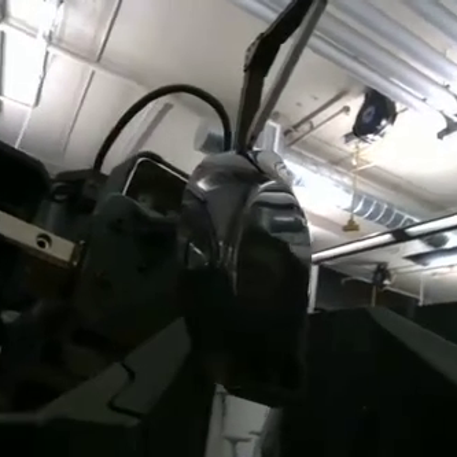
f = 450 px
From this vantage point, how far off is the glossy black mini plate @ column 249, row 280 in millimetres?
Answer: 82 millimetres
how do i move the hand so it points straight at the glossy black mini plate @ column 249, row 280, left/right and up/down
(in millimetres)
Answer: 10 millimetres to the left and 22 millimetres up
